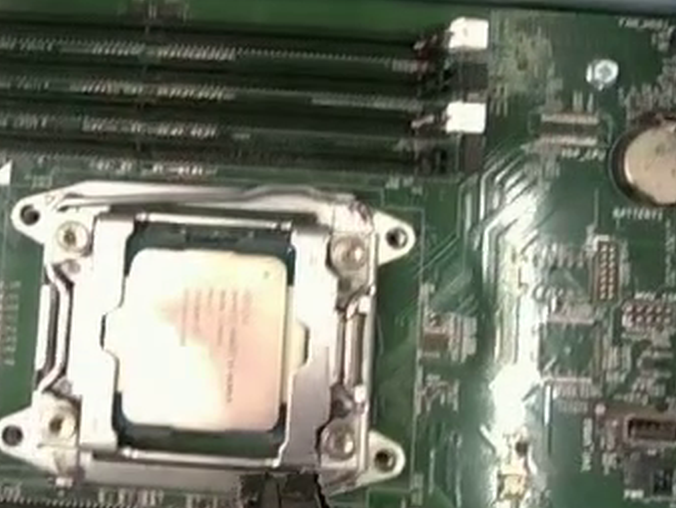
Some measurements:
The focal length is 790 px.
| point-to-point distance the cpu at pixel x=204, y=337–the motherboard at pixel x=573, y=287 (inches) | 3.7 |
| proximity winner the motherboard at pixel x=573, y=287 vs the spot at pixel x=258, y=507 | spot at pixel x=258, y=507 |
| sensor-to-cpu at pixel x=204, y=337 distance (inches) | 7.6 |
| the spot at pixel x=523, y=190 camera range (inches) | 8.3 |
